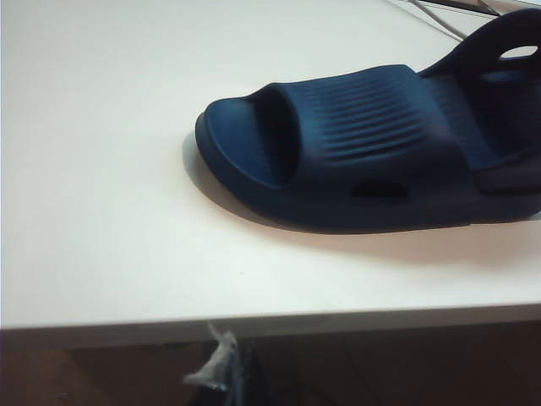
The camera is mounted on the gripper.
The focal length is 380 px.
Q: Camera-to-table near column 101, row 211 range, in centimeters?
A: Looks like 21.9 cm.
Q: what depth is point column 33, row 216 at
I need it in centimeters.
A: Roughly 20.7 cm.
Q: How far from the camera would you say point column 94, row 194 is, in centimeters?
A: 22.6 cm, roughly.
